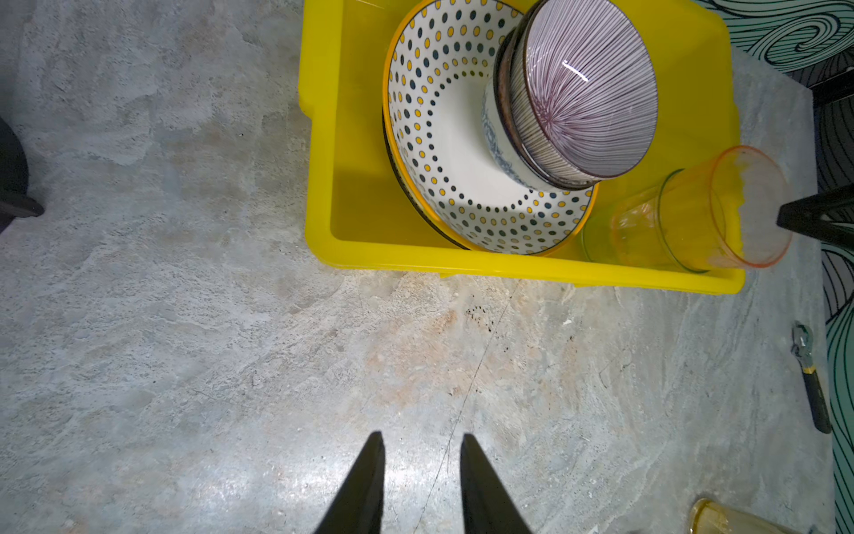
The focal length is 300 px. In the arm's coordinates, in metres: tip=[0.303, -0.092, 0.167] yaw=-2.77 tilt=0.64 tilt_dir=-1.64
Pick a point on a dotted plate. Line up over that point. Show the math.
Dotted plate: at (487, 212)
Going straight down, the gripper lands at: (358, 363)
Gap right in the image ~ 0.102 m
Gap up in the image ~ 0.117 m
Image right, in the arm's axes = (cos(yaw), sin(yaw)) = (cos(-2.77), sin(-2.77)) = (-0.932, -0.363)
Image up, in the arm's axes = (-sin(yaw), cos(yaw)) = (0.363, -0.932)
Move = gap right * image right + gap up * image up = 0.102 * (-0.932, -0.363) + 0.117 * (0.363, -0.932) = (-0.053, -0.146) m
Target = tip + move = (0.303, -0.092) + (-0.053, -0.146) = (0.250, -0.238) m
Length of the move = sqrt((-0.053)**2 + (-0.146)**2) = 0.155 m
Lined up to begin with (within 0.02 m)? 0.155 >= 0.02, so no
